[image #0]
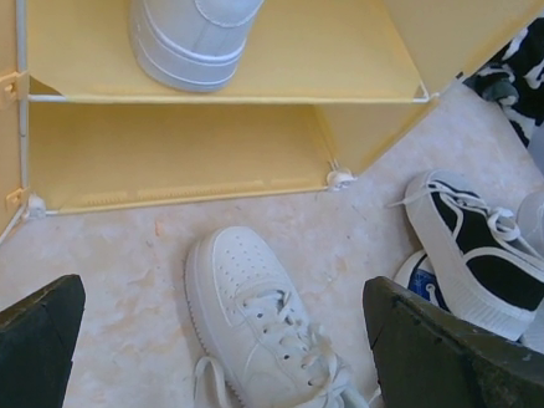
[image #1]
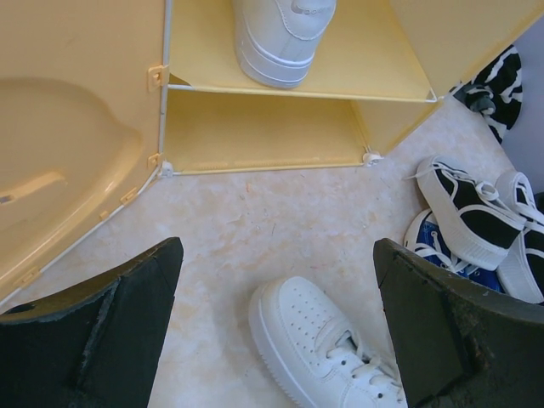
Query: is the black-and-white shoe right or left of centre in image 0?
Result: right
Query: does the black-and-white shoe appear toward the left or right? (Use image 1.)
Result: right
